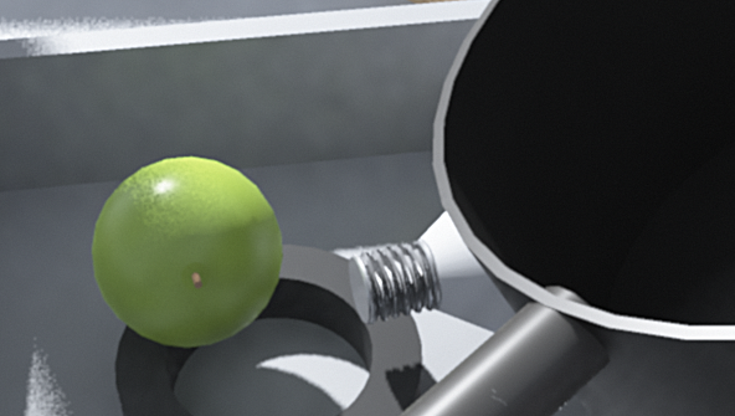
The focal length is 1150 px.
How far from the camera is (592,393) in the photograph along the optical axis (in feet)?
0.936

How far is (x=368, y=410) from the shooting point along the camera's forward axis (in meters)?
0.402

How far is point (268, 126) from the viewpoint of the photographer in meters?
0.516

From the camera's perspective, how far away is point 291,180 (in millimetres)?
525

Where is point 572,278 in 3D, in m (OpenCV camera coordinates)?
(0.067, 0.023, 0.375)

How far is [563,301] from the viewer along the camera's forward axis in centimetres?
25.1

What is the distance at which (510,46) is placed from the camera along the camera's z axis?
354mm

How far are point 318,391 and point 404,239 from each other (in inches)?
3.54

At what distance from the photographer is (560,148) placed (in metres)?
0.375

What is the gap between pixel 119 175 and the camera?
0.523 m

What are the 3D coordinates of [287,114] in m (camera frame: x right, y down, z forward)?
(-0.036, -0.041, 0.514)

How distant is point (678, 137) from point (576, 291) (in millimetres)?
74

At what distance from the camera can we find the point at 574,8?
36.8cm

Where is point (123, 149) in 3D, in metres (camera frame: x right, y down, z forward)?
(-0.109, -0.026, 0.513)
